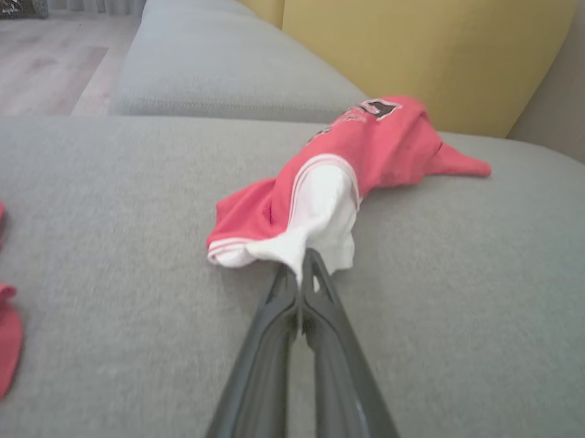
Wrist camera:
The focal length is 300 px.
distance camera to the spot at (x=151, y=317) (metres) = 0.159
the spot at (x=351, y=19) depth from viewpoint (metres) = 0.854
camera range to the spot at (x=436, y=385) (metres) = 0.158
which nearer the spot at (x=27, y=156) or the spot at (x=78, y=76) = spot at (x=27, y=156)
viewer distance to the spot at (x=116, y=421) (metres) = 0.124
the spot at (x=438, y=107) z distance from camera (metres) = 0.631
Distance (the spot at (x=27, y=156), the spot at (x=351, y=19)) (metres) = 0.882
